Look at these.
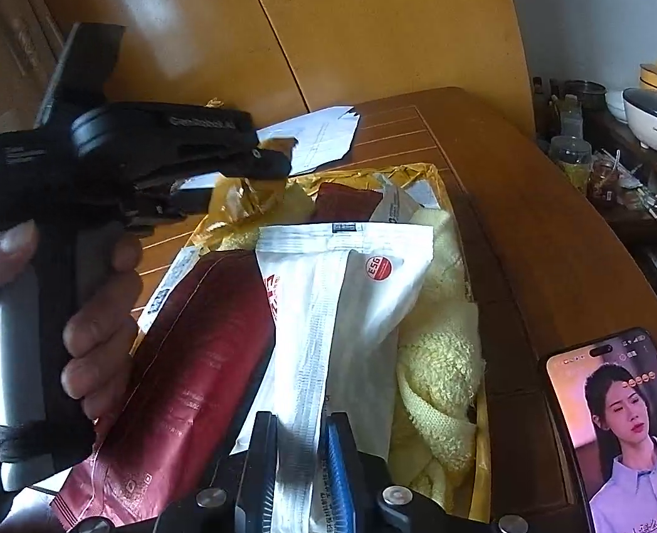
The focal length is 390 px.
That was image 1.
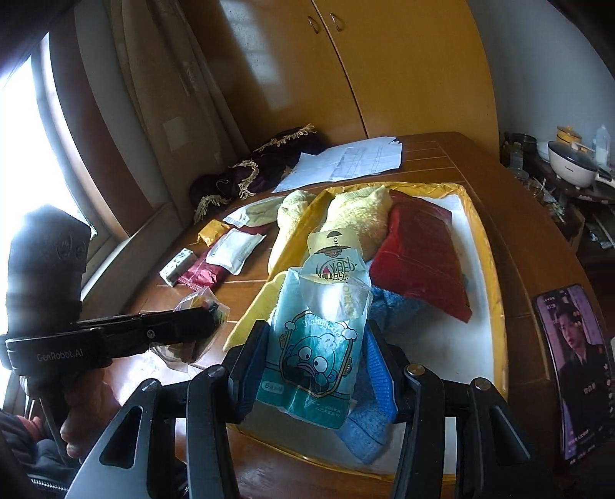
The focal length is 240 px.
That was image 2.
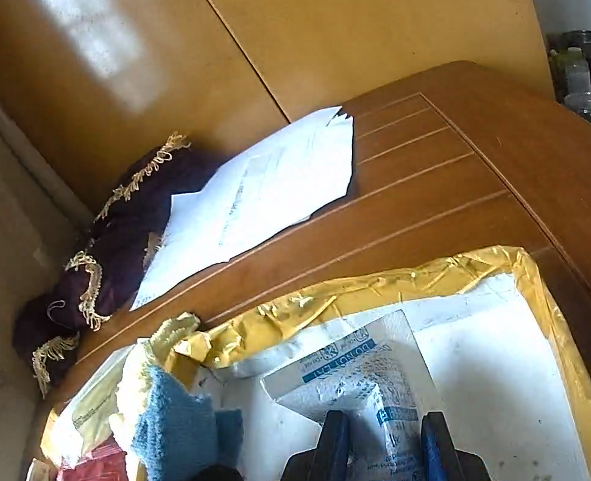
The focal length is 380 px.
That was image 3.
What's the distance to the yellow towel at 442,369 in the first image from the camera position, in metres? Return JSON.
{"estimate_m": 0.133}
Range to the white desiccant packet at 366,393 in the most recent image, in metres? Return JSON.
{"estimate_m": 0.108}
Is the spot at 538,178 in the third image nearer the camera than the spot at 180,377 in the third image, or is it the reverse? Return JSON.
{"estimate": "spot at 180,377 in the third image"}
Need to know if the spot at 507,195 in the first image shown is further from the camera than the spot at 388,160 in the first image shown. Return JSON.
{"estimate": false}
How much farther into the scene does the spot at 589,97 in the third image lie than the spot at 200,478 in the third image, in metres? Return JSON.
{"estimate_m": 0.532}
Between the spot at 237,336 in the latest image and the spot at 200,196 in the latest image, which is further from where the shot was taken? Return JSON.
{"estimate": "spot at 200,196 in the latest image"}
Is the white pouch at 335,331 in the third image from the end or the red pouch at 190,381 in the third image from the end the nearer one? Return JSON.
{"estimate": "white pouch"}
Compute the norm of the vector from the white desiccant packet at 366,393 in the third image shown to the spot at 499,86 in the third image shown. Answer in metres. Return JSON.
{"estimate_m": 0.394}
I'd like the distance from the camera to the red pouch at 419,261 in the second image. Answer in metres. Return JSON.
{"estimate_m": 0.158}
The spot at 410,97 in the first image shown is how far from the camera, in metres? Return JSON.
{"estimate_m": 0.622}
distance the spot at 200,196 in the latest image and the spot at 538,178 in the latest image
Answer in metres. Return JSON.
{"estimate_m": 0.445}
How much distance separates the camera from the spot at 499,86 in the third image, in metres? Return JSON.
{"estimate_m": 0.357}
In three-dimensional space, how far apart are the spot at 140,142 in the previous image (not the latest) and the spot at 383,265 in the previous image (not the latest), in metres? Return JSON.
{"estimate_m": 0.662}
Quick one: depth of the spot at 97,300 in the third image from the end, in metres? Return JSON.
{"estimate_m": 0.133}
